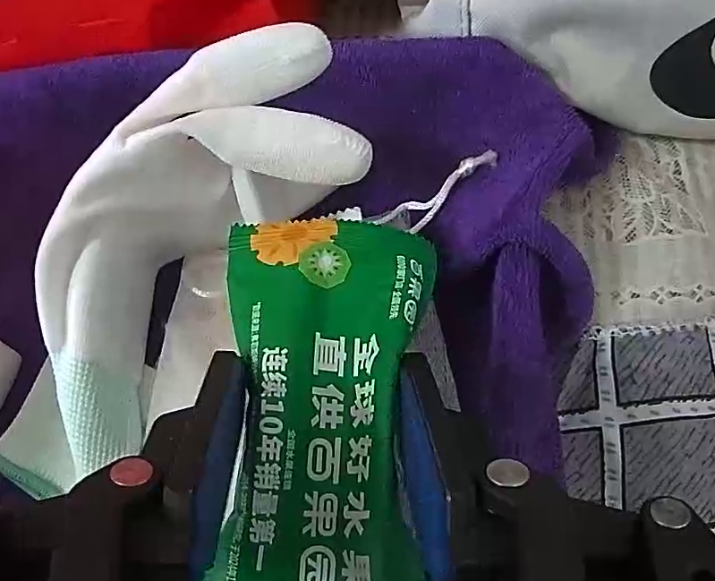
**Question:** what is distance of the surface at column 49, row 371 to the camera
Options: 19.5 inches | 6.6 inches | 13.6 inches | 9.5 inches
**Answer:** 6.6 inches

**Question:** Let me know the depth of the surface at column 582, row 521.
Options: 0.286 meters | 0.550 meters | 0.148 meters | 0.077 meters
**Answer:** 0.077 meters

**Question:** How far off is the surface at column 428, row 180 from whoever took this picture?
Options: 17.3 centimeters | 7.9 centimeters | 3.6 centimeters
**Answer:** 17.3 centimeters

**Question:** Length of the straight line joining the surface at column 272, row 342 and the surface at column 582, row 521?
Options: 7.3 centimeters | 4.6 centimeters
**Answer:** 7.3 centimeters

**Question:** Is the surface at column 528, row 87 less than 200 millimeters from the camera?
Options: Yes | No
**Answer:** Yes

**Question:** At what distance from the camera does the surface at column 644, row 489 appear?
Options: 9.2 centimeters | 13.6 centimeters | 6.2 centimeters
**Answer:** 13.6 centimeters

